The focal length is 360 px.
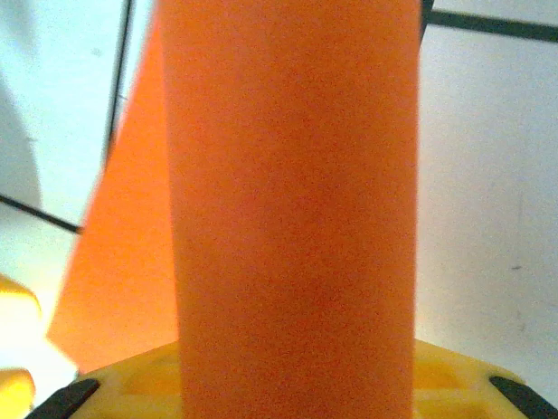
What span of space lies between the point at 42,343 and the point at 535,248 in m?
0.20

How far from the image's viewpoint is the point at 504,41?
0.09 metres

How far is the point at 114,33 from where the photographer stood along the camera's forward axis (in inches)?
5.18

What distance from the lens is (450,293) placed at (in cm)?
10.4

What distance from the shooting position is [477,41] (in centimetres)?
9.3

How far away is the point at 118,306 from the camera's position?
0.15 meters

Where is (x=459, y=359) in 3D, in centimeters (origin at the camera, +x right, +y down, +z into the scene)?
(3.5, 2.9, 6.8)

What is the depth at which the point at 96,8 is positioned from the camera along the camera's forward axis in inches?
5.23

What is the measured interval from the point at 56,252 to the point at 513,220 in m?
0.17

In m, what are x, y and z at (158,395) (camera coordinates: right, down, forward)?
(-0.021, 0.032, 0.061)

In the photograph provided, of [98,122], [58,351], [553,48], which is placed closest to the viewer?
[553,48]

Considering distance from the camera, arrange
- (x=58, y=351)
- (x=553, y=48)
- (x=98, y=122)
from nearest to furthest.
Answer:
1. (x=553, y=48)
2. (x=98, y=122)
3. (x=58, y=351)

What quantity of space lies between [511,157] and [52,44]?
0.552 feet

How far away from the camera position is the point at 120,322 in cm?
15.0

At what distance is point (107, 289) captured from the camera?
0.15m

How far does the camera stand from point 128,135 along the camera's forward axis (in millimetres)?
135

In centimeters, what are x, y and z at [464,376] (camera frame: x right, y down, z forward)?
(3.3, 3.0, 6.2)

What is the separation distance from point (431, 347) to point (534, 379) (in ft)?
0.17

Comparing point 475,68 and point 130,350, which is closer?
point 475,68

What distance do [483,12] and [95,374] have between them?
124mm

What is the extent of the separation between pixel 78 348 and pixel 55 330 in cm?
1.5

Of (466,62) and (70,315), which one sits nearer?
(466,62)
